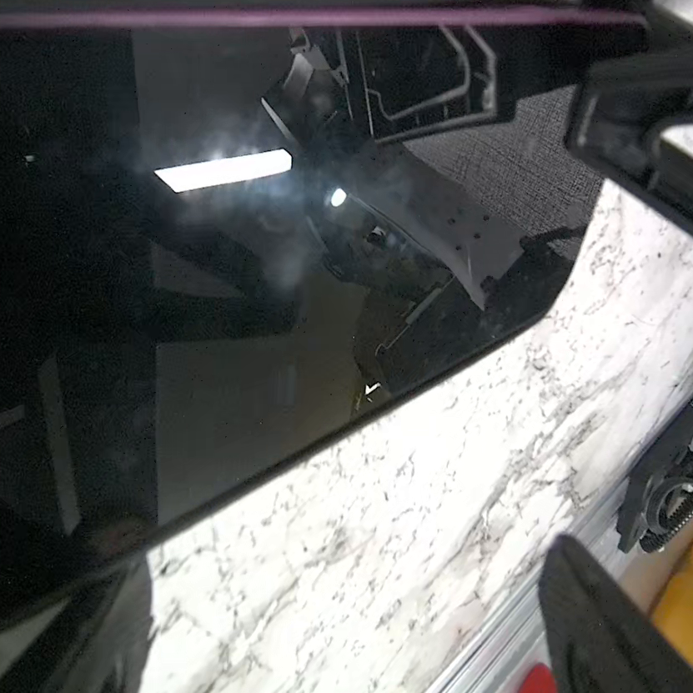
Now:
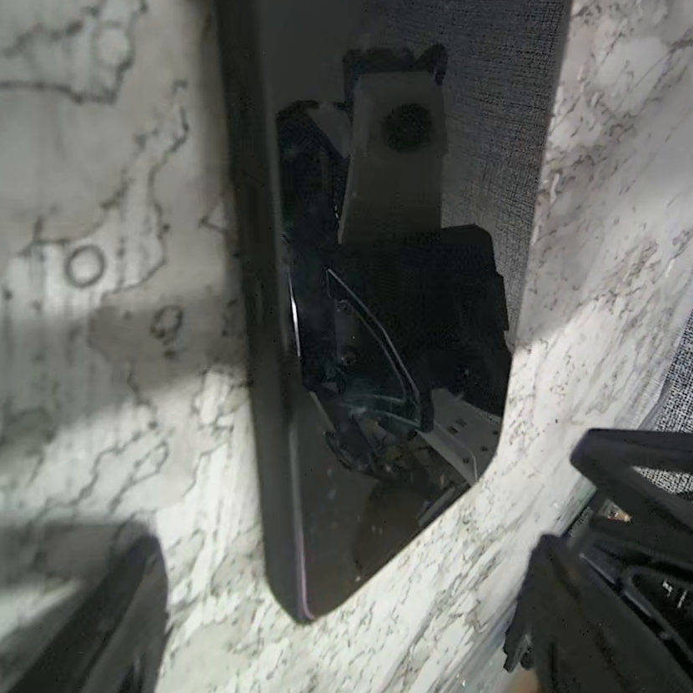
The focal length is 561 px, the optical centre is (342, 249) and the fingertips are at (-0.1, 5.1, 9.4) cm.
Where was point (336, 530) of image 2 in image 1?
[318, 330]
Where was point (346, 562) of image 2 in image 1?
[344, 366]
